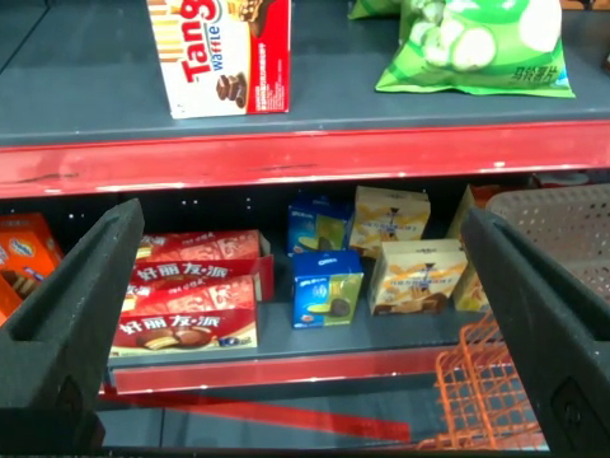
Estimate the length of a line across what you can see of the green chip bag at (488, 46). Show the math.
Real span ≈ 12.9 cm
Opposite edges: (400, 44), (562, 49)
Span in pixels = √((562 − 400)² + (49 − 44)²) = 162 px
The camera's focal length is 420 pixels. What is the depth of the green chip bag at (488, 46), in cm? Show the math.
Distance = focal length × real span / span in pixels = 420 × 12.9 / 162 = 33.4 cm
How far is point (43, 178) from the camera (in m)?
0.306
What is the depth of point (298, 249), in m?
0.691
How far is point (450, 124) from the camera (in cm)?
32.1
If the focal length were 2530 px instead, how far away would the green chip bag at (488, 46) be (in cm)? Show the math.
Distance = focal length × real span / span in pixels = 2530 × 12.9 / 162 = 201.5 cm
